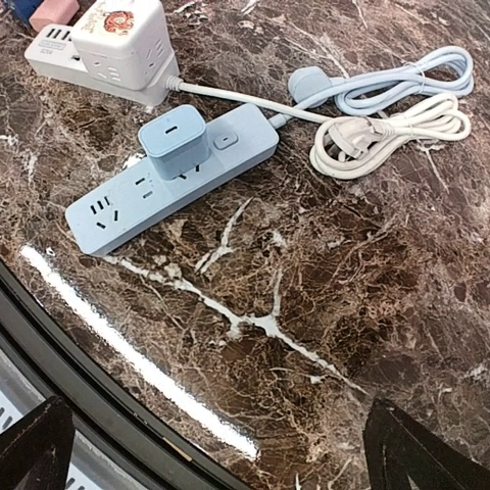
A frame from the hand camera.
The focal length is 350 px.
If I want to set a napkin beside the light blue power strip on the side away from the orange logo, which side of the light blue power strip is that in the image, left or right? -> right
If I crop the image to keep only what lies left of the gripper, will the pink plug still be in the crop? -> yes
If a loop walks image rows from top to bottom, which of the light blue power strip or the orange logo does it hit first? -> the orange logo
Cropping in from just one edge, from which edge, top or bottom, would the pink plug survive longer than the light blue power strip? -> bottom
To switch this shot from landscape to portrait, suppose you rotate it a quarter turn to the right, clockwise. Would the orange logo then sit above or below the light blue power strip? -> above
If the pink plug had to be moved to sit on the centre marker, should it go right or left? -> right
